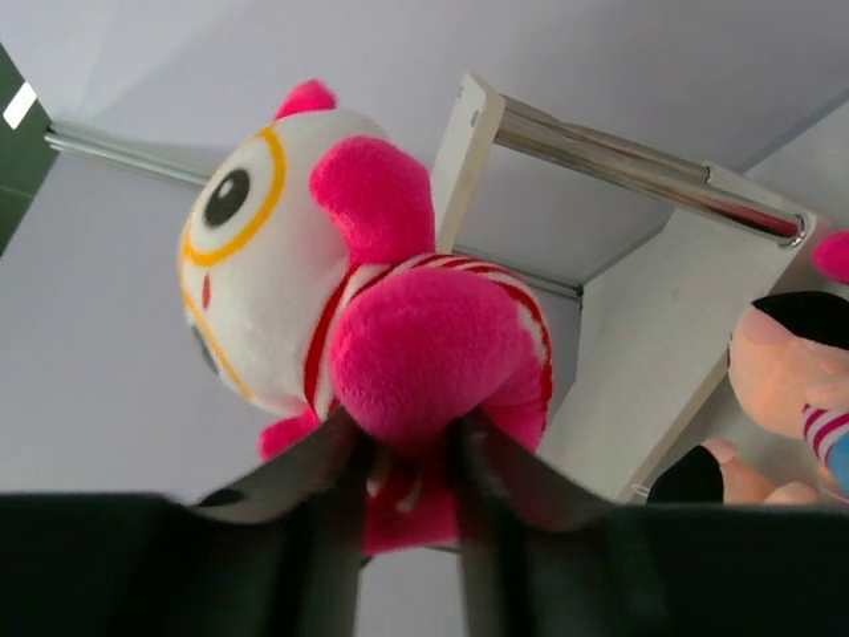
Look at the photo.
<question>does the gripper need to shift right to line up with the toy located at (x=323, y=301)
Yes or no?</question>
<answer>No.</answer>
